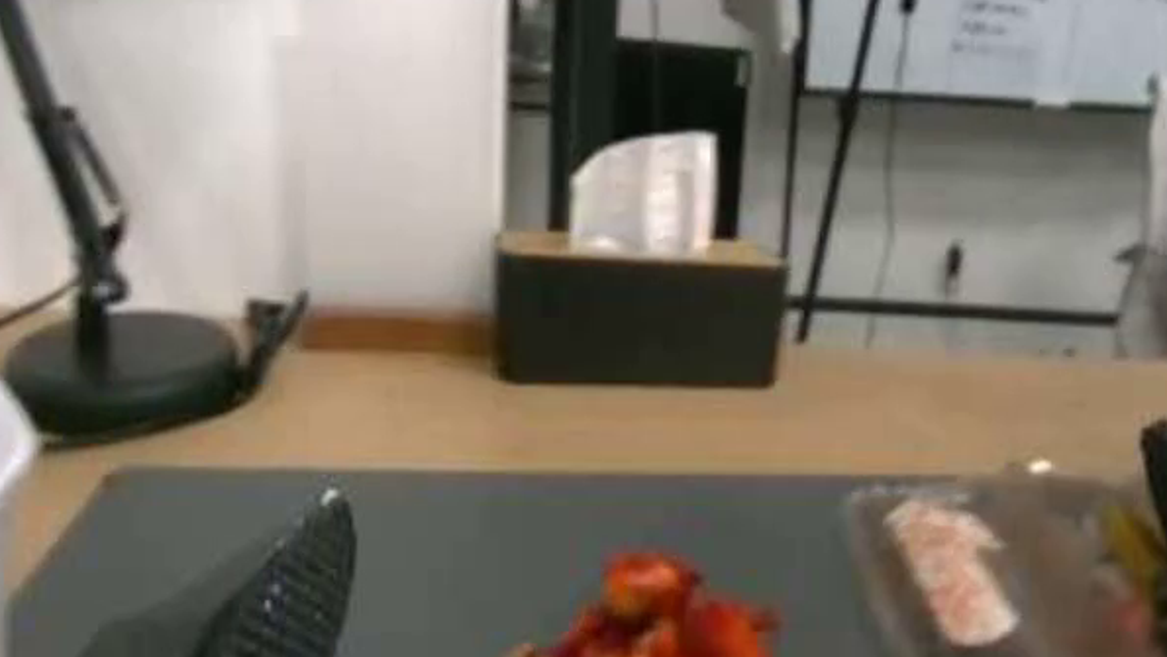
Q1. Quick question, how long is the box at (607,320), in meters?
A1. 0.225 meters end to end.

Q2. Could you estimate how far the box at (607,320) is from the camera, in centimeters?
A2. The depth is 73.7 centimeters.

